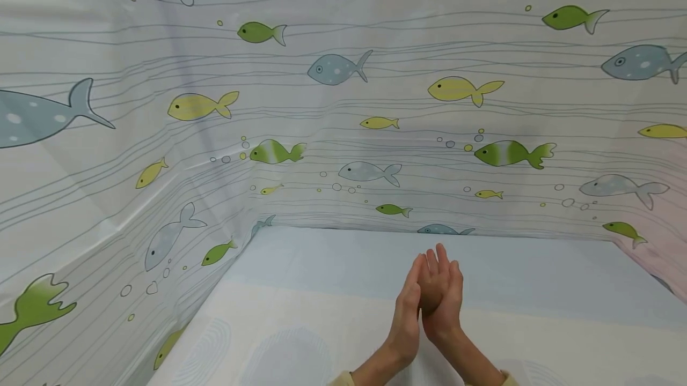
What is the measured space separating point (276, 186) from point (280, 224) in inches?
6.79

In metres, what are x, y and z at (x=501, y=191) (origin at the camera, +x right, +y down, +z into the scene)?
(0.395, -0.003, 0.652)

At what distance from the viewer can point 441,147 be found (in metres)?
0.62

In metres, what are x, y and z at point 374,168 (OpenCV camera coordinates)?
(0.070, -0.074, 0.669)

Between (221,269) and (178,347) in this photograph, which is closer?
(178,347)

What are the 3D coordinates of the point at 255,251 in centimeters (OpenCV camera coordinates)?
(-25.7, 18.0, 69.8)

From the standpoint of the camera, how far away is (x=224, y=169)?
0.57 metres

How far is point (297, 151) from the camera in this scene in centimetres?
63.9

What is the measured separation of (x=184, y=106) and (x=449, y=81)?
53.9 centimetres

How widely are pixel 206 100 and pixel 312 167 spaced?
0.29 meters

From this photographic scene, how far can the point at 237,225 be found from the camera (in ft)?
2.12

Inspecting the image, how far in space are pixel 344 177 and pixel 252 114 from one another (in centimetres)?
28.5

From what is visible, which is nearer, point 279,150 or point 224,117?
point 224,117

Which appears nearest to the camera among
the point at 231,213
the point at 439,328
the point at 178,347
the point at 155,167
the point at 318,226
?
the point at 439,328

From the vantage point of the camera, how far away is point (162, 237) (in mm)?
468

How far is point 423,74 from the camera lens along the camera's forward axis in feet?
1.76

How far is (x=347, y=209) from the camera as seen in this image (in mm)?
757

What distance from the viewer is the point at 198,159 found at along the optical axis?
53.1 centimetres

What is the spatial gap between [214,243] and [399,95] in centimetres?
56.8

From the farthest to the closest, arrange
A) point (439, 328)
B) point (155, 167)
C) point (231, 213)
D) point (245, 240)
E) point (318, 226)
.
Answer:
point (318, 226) → point (245, 240) → point (231, 213) → point (155, 167) → point (439, 328)

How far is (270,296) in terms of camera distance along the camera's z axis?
1.845ft

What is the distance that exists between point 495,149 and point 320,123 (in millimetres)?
421

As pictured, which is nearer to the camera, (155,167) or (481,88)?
(155,167)
